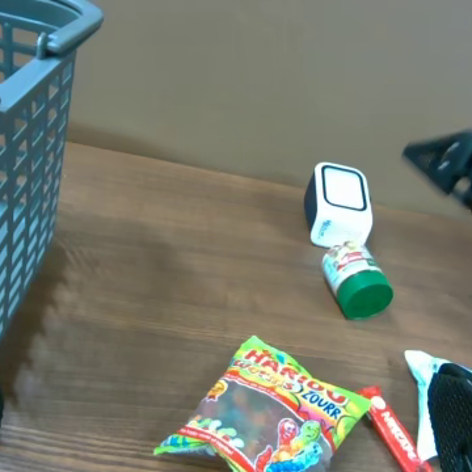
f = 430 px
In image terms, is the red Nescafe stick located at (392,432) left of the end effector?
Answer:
nope
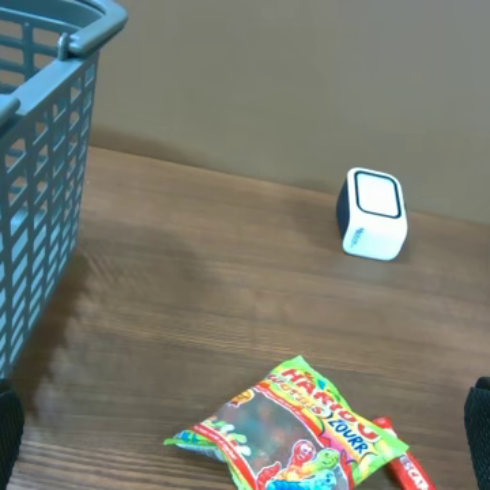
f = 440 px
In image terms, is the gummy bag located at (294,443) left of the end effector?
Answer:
nope
